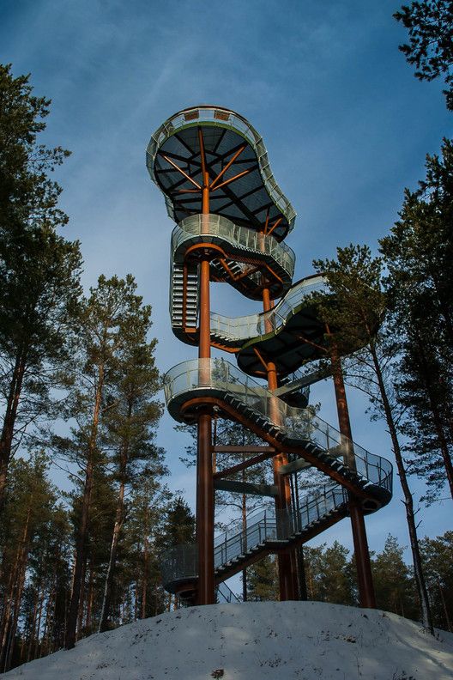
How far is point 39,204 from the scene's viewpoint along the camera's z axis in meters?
15.8

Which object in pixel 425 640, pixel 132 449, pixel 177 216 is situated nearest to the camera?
pixel 425 640

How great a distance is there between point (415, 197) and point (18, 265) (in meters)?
10.7

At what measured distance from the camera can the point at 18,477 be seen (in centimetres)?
3378

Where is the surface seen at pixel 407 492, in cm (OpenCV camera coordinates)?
(499, 421, 1529)

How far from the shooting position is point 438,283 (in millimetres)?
16625

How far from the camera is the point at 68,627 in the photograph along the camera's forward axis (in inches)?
674

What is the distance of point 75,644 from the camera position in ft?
54.8

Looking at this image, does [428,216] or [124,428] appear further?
[124,428]

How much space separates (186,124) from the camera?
26.1 m

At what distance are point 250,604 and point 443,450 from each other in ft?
30.3

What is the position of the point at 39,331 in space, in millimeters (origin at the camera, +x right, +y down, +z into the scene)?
(-5674, -247, 16734)

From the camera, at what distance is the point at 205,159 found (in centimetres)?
2766

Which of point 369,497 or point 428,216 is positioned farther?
point 369,497

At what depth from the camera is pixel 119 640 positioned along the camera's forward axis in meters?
15.0

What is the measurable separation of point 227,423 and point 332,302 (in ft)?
36.7

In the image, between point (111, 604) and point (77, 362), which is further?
point (111, 604)

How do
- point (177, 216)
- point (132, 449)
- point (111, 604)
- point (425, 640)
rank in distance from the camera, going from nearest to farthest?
point (425, 640), point (132, 449), point (177, 216), point (111, 604)

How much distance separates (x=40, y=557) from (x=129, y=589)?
887cm

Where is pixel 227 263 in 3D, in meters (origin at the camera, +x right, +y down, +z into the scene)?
(0.07, -3.90, 28.08)

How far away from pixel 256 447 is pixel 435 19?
50.1 feet

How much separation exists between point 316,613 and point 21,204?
13806 millimetres

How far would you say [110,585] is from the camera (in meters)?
23.3
